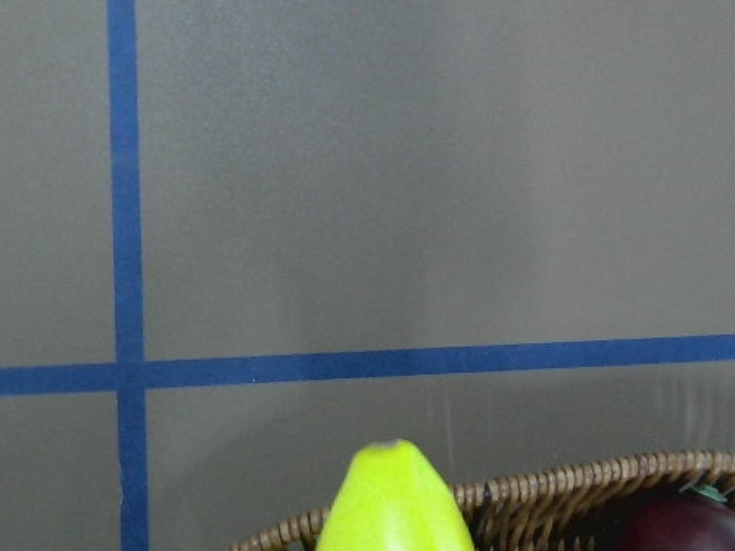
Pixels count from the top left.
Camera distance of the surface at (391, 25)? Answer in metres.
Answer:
0.260 meters
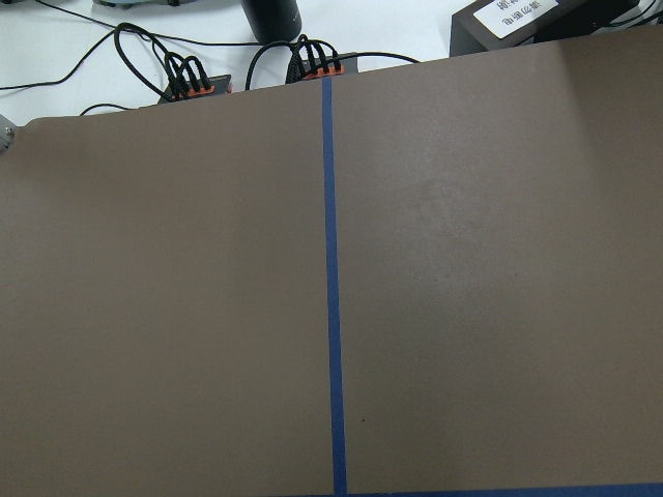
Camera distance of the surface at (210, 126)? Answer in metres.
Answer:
0.511 meters
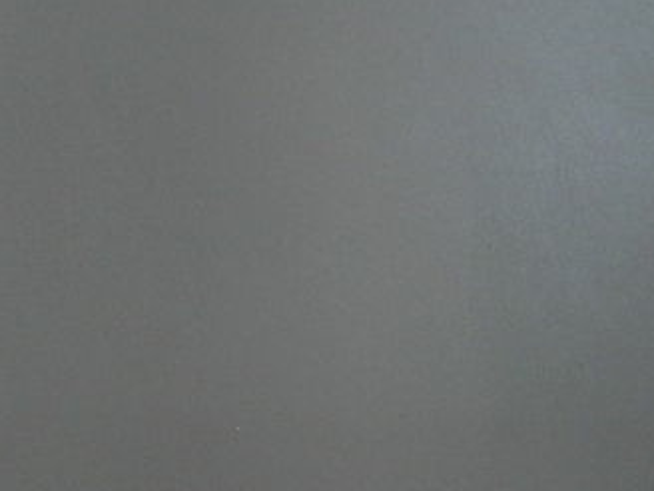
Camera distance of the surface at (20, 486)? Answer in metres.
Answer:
0.354 meters
